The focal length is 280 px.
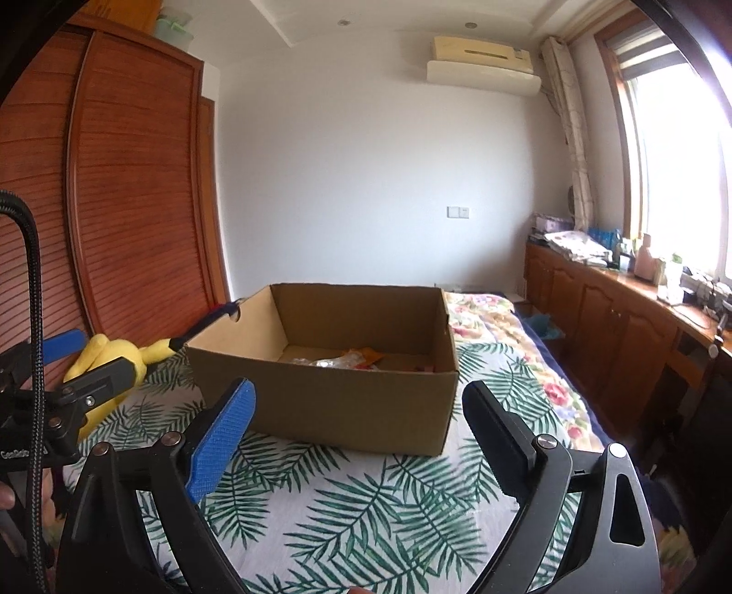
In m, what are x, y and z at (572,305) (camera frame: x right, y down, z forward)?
(1.266, 0.011, 1.316)

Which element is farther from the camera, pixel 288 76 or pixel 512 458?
pixel 288 76

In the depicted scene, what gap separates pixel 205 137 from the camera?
1.715 metres

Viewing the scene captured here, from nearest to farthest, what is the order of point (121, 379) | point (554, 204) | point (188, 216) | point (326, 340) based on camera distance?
point (121, 379) → point (326, 340) → point (188, 216) → point (554, 204)

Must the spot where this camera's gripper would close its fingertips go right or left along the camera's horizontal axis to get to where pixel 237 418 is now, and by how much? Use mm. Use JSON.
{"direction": "left", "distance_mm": 46}

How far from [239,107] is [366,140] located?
45.47 inches

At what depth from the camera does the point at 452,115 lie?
165.9 cm

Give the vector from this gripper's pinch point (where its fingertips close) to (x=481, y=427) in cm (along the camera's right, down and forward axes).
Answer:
(4.3, 0.8, -4.2)

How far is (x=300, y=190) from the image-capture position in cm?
200.9

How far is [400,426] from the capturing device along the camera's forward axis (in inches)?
10.27

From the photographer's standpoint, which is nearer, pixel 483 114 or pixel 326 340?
pixel 326 340

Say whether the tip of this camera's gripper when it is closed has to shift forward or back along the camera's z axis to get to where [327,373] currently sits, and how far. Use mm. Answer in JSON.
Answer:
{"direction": "forward", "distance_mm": 118}

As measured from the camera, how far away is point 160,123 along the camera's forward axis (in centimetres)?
77.4

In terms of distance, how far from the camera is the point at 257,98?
1.747 m

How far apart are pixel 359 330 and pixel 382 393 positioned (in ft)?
0.792

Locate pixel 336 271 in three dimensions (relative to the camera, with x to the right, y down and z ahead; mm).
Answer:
(-178, -254, 2220)

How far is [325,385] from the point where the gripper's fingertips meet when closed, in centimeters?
13.5

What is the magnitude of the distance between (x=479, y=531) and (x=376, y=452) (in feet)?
0.485

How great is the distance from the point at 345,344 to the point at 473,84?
2137mm

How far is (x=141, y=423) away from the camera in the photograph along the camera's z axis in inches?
11.78

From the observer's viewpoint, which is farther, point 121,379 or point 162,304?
point 162,304

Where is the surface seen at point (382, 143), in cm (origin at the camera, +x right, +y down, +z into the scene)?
(17.7, -117.0, 181.3)

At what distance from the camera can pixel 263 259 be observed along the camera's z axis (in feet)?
7.385

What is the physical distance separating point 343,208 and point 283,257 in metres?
0.634

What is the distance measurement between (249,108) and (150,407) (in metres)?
2.364

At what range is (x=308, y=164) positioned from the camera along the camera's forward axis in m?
1.928

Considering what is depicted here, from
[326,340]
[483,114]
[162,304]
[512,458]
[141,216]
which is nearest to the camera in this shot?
[512,458]
